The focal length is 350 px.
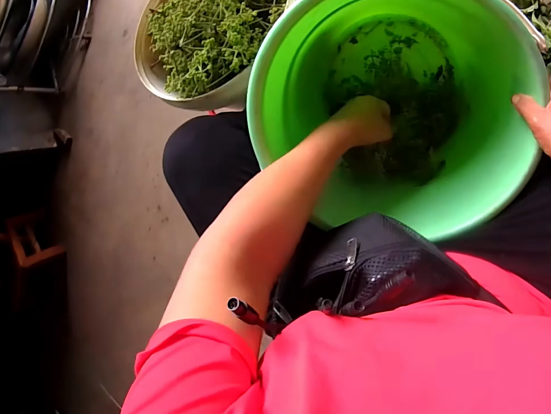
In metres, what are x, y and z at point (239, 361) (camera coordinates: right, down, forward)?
(-0.028, 0.097, 0.211)

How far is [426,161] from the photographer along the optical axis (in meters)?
0.502

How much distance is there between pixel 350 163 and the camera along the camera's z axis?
529 millimetres

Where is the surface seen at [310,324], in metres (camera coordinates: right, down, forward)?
(0.023, 0.081, 0.235)

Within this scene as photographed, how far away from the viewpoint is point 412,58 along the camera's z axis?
0.566m

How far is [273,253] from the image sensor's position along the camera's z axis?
305mm

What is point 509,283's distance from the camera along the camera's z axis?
0.299 metres

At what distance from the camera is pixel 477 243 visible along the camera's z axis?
1.183 feet

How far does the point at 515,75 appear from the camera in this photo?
1.077ft

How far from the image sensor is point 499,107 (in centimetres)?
40.7

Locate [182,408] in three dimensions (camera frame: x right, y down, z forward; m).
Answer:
(-0.060, 0.106, 0.169)

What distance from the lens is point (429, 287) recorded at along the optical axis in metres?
0.282
